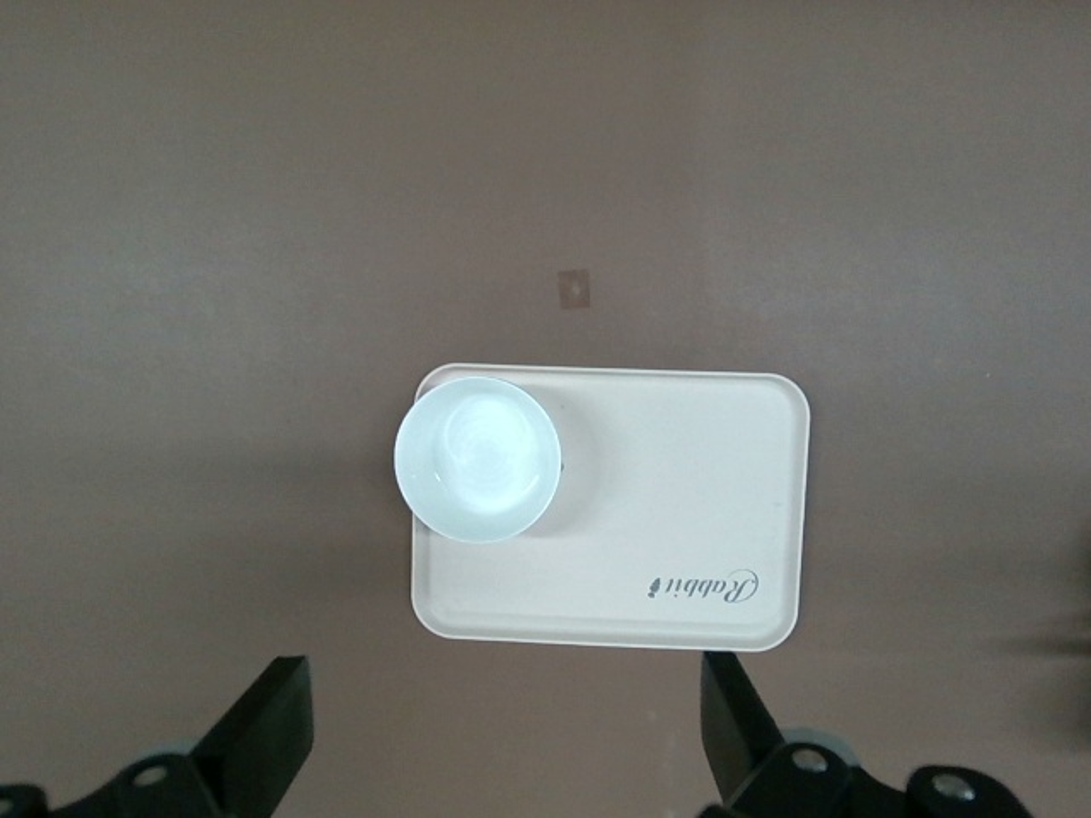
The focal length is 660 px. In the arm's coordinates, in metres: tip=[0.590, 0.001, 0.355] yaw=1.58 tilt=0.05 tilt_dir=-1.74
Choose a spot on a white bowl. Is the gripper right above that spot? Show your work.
White bowl: pixel (474, 447)
Where the gripper would land: (560, 465)
Gap right in the image: about -0.066 m
Gap up in the image: about 0.013 m
Image right, in the arm's axes = (cos(yaw), sin(yaw)) = (cos(1.58), sin(1.58)) = (-0.009, 1.000)
Image up, in the arm's axes = (-sin(yaw), cos(yaw)) = (-1.000, -0.009)
Move = gap right * image right + gap up * image up = -0.066 * (-0.009, 1.000) + 0.013 * (-1.000, -0.009) = (-0.012, -0.066) m
Goal = tip + move = (0.590, 0.001) + (-0.012, -0.066) = (0.578, -0.065) m
Distance to move = sqrt((-0.012)^2 + (-0.066)^2) = 0.067 m
Lined up (within 0.02 m)? 0.067 >= 0.02, so no
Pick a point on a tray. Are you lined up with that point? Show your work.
Tray: pixel (665, 544)
Where the gripper would land: (560, 465)
Gap right in the image: about 0.080 m
Gap up in the image: about -0.070 m
Image right, in the arm's axes = (cos(yaw), sin(yaw)) = (cos(1.58), sin(1.58)) = (-0.009, 1.000)
Image up, in the arm's axes = (-sin(yaw), cos(yaw)) = (-1.000, -0.009)
Move = gap right * image right + gap up * image up = 0.080 * (-0.009, 1.000) + (-0.070) * (-1.000, -0.009) = (0.069, 0.081) m
Goal = tip + move = (0.590, 0.001) + (0.069, 0.081) = (0.659, 0.082) m
Distance to move = sqrt(0.069^2 + 0.081^2) = 0.106 m
Lined up (within 0.02 m)? 0.106 >= 0.02, so no
